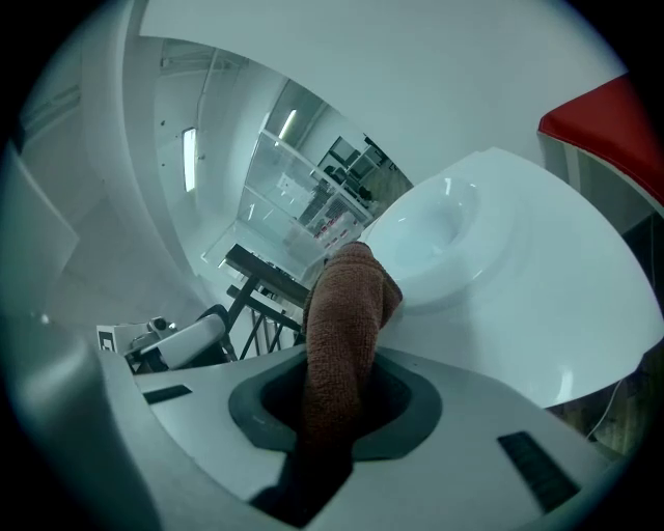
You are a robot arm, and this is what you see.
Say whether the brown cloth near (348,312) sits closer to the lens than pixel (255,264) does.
yes

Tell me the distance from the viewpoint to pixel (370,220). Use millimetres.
2620 mm or so.

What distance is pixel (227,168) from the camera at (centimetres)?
242.6 cm from the camera.

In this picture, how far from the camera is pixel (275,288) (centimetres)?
About 124.3 cm from the camera.

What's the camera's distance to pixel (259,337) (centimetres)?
The camera is 222.5 cm from pixel (259,337).

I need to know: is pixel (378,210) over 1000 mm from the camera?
yes

